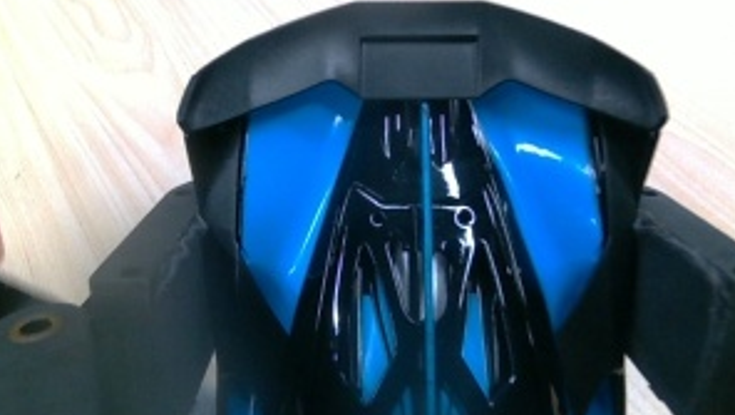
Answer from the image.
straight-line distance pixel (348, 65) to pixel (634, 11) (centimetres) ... 26.8
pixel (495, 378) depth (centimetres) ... 7.5
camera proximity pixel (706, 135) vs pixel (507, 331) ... pixel (507, 331)
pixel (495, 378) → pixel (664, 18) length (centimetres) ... 27.4
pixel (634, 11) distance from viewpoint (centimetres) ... 28.2
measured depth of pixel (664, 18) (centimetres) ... 27.8
